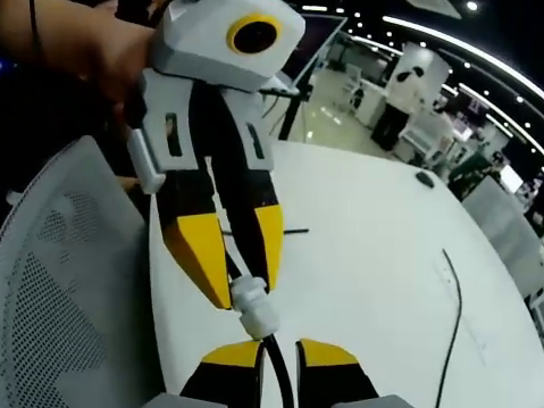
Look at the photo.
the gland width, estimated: 1.6 cm
